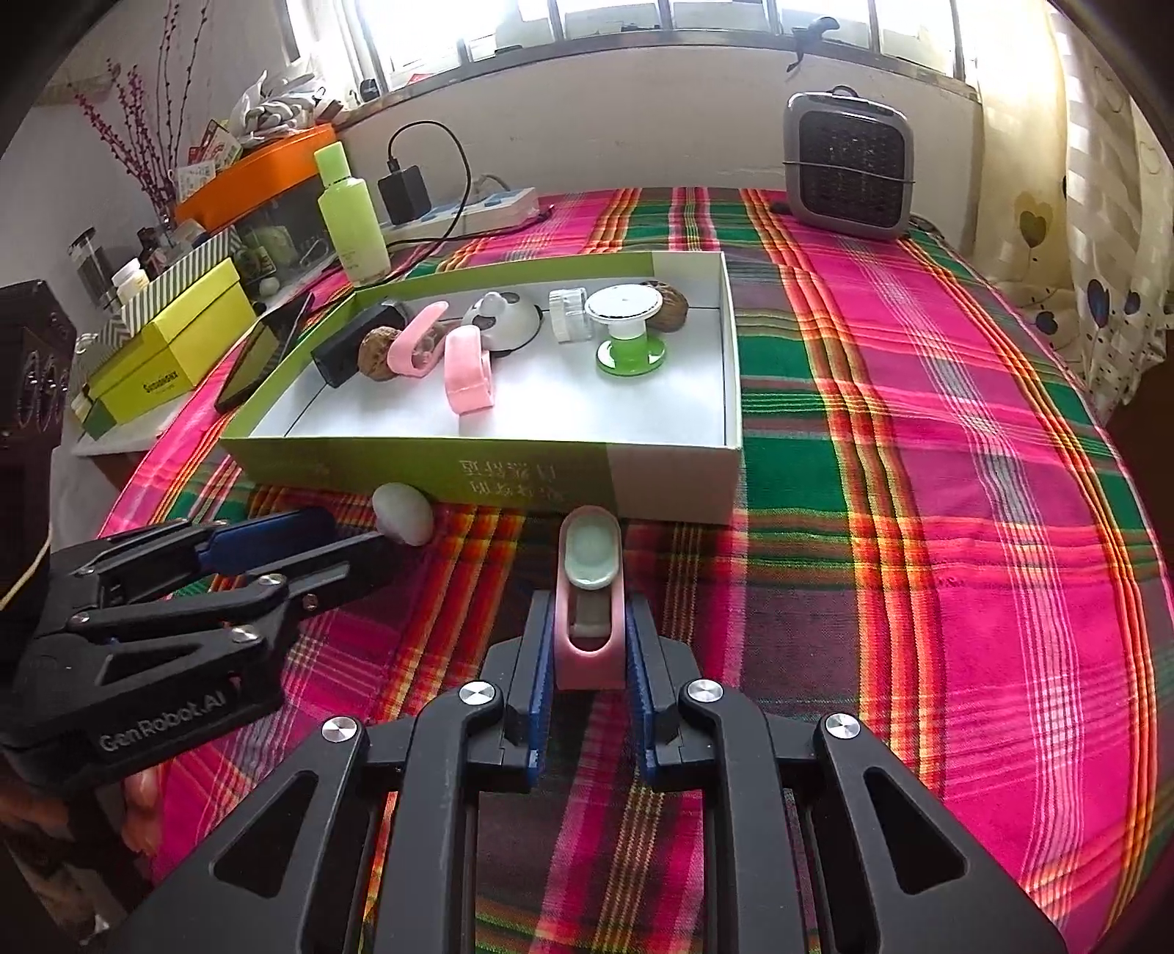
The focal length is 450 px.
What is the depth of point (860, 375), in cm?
18.0
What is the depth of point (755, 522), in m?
0.14
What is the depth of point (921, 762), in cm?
8.1
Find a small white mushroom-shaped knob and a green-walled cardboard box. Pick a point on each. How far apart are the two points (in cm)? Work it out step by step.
Small white mushroom-shaped knob: pixel (403, 514), depth ≈ 14.5 cm
Green-walled cardboard box: pixel (661, 471), depth ≈ 12.8 cm
Offset in the image plane ≈ 8.4 cm
Depth offset = 14.5 - 12.8 = 1.7 cm
Straight-line distance = √(offset in the image plane² + depth offset²) = √(8.4² + 1.7²) = 8.6 cm
